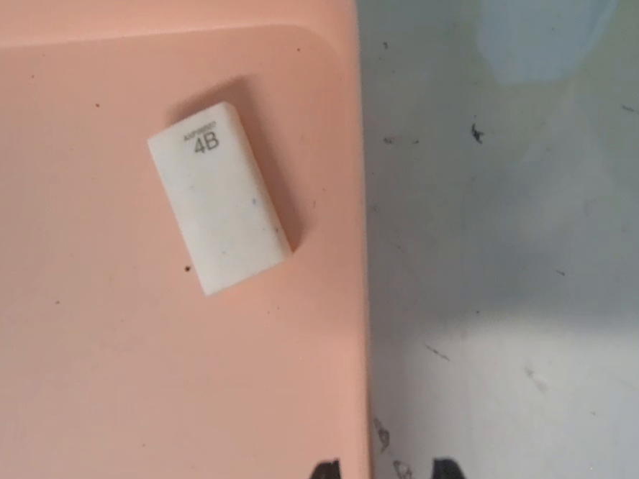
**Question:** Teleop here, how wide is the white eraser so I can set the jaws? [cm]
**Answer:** approximately 2.7cm

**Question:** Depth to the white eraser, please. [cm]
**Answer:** approximately 14.3cm

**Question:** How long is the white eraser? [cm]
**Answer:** approximately 4.7cm

